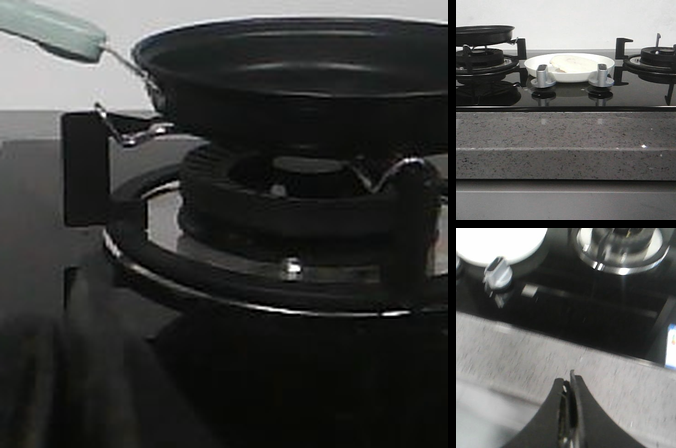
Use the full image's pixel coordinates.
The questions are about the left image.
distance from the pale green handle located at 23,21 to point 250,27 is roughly 6.7 inches
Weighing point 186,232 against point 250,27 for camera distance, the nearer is point 186,232.
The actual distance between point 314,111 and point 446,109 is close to 2.0 inches.
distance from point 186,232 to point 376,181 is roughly 3.3 inches
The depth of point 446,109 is 16.0 inches.
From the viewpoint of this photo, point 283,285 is 16.1 inches away.
